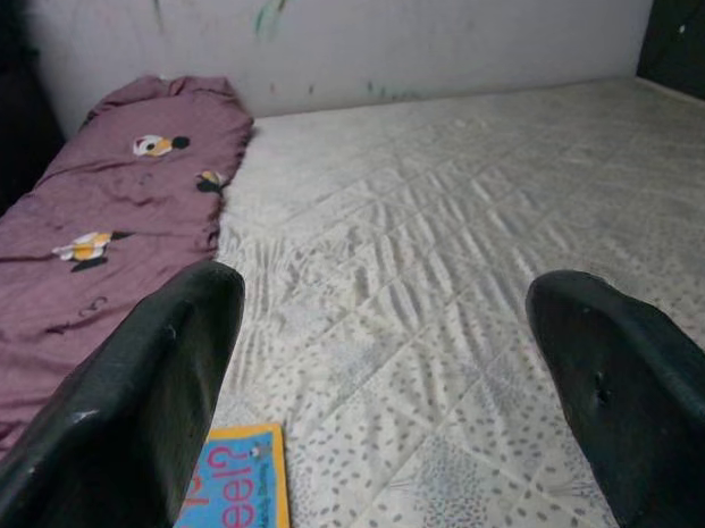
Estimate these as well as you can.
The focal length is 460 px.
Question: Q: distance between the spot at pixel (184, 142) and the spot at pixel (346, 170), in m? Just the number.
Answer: 0.460

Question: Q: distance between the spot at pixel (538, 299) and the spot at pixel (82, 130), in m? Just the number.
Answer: 1.422

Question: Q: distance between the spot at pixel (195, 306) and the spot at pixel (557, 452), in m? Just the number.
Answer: 0.454

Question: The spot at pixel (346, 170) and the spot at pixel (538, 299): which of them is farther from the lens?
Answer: spot at pixel (346, 170)

